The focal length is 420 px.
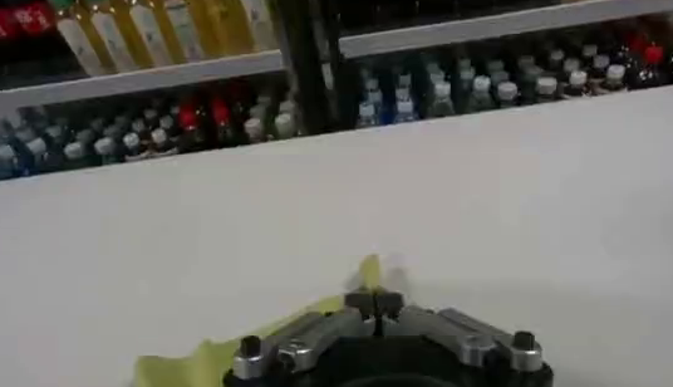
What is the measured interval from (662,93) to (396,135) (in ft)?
0.740

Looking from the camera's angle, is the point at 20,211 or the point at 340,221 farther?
the point at 20,211

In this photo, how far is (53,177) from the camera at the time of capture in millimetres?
400

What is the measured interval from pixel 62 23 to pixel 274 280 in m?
0.852

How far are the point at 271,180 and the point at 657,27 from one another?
39.99 inches

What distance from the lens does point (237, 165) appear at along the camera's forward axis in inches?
14.09

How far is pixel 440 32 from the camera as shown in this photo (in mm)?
776

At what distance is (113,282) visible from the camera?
270 mm

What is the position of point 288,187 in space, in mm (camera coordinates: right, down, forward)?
(-36, -4, 321)

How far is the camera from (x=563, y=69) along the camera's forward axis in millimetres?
894

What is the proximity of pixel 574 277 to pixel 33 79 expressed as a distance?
3.474 ft

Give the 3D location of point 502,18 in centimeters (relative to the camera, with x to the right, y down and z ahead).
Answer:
(30.5, -31.9, 75.2)

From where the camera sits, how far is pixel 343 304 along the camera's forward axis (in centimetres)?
21.8

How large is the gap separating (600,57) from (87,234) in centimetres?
99.2

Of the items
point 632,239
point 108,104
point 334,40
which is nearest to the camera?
point 632,239

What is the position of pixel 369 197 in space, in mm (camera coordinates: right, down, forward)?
(24, 3, 294)

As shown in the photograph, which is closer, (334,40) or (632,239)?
(632,239)

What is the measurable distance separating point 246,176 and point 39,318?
16.2 cm

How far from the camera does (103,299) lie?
0.850 ft

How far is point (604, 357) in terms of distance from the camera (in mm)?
172

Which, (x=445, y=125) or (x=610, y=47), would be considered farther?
(x=610, y=47)

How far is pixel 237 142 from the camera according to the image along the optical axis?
953 millimetres

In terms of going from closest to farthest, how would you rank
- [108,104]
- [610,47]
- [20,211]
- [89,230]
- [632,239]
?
[632,239], [89,230], [20,211], [610,47], [108,104]
